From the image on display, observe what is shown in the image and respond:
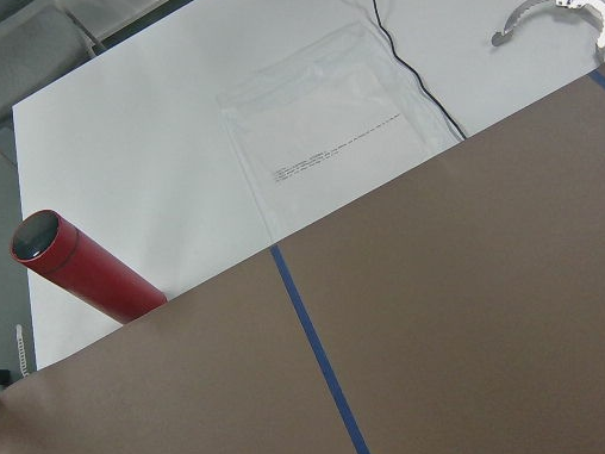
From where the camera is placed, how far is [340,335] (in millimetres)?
554

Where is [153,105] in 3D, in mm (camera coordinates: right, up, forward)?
(-268, 218, 987)

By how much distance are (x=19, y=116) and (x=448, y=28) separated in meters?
0.838

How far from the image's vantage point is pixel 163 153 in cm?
91.6

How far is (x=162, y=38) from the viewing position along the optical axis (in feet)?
3.543

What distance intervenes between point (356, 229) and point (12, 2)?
1.859m

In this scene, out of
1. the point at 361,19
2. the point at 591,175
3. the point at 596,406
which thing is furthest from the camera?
the point at 361,19

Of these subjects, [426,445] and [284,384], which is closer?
[426,445]

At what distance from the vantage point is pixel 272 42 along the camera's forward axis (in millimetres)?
971

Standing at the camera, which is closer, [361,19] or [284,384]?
[284,384]

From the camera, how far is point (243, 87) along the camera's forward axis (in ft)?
3.066

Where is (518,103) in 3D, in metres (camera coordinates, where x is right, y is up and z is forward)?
(0.292, 0.167, 0.750)

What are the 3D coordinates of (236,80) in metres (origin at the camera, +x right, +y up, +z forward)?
(-0.114, 0.253, 0.951)

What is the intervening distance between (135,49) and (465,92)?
65.9 centimetres

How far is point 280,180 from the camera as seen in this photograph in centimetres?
81.0

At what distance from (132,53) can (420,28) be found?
1.858ft

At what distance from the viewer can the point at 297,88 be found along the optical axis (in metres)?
0.894

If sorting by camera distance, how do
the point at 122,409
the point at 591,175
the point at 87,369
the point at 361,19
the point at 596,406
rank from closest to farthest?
the point at 596,406, the point at 591,175, the point at 122,409, the point at 87,369, the point at 361,19

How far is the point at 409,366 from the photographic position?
518 mm

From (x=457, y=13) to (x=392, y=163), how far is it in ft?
0.964

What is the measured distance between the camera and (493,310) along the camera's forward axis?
1.701 feet

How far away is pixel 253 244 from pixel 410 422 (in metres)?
0.352

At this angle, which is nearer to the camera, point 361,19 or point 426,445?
point 426,445
